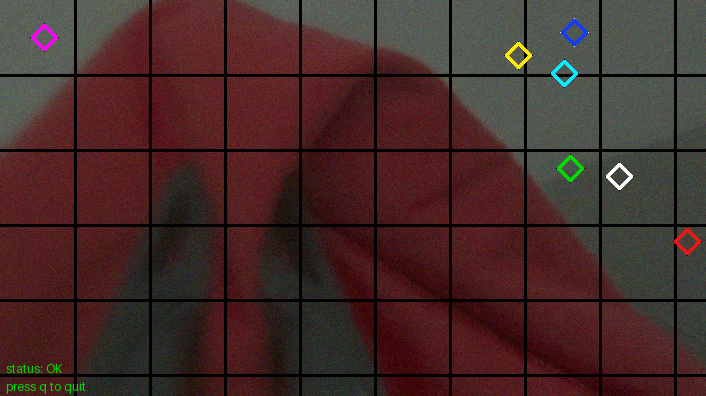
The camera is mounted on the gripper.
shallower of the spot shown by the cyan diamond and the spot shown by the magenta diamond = The spot shown by the magenta diamond
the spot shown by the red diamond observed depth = 0.585 m
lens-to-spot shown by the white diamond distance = 0.730 m
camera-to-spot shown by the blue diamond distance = 0.784 m
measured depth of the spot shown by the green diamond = 0.845 m
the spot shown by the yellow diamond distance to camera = 0.754 m
